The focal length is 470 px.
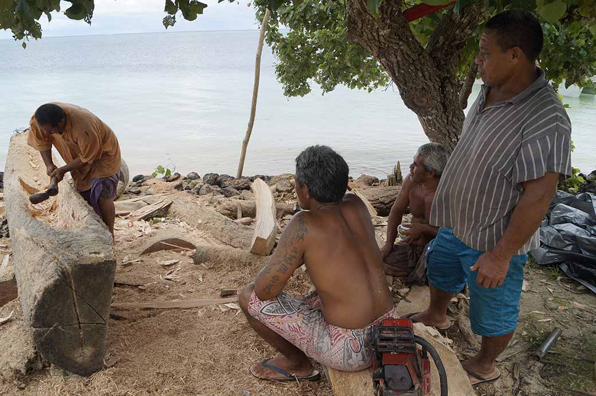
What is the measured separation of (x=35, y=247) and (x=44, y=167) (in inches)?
96.5

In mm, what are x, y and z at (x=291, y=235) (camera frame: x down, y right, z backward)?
(173, -30, -2148)

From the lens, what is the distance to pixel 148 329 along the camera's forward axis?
3.12m

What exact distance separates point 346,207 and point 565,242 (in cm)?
277

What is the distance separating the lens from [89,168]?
396 centimetres

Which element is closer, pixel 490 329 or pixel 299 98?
pixel 490 329

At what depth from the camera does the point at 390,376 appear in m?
1.88

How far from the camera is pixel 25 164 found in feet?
15.5

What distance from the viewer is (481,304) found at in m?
2.38

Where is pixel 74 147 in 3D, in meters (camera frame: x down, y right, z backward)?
(-0.42, -1.85, -3.89)

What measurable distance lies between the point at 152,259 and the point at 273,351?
1842mm

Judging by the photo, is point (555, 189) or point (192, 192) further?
point (192, 192)

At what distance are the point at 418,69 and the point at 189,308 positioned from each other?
2492mm

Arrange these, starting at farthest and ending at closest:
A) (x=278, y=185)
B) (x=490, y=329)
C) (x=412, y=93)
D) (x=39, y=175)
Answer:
(x=278, y=185)
(x=39, y=175)
(x=412, y=93)
(x=490, y=329)

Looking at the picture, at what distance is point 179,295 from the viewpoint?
143 inches

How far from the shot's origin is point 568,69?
455 cm

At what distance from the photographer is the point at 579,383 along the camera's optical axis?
2691 millimetres

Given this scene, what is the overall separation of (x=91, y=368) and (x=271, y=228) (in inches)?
72.8

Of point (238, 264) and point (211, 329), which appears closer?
point (211, 329)

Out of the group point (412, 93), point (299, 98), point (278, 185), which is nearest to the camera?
point (412, 93)

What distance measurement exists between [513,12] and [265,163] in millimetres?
9605

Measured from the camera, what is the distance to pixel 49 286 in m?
2.32

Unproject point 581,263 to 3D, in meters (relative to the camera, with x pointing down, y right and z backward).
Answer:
(0.54, 2.35, -3.88)
